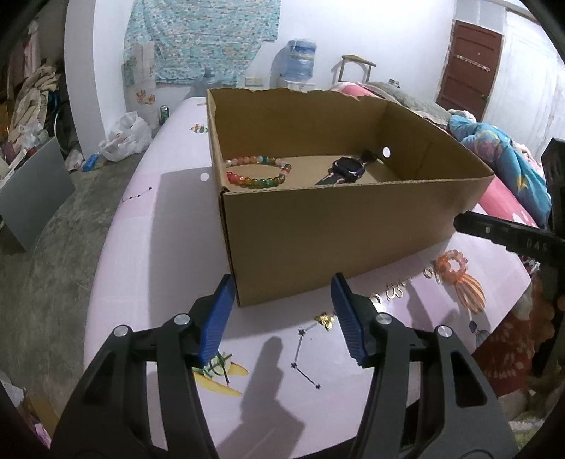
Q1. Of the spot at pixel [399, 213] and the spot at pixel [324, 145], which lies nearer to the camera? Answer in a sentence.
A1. I'd say the spot at pixel [399, 213].

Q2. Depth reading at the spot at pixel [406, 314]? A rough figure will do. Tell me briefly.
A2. 16 cm.

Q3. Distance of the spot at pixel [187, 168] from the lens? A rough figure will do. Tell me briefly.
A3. Depth: 28 cm.

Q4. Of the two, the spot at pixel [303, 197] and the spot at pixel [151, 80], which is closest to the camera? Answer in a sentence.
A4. Pretty sure it's the spot at pixel [303, 197].

